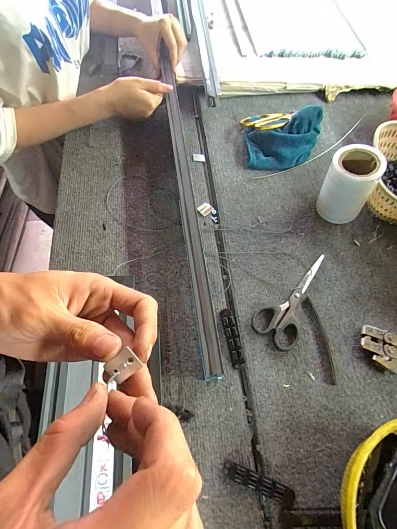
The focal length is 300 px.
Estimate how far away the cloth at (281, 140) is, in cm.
55.9
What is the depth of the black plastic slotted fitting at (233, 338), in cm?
40.7
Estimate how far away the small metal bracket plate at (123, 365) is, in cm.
18.3
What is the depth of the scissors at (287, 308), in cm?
43.7
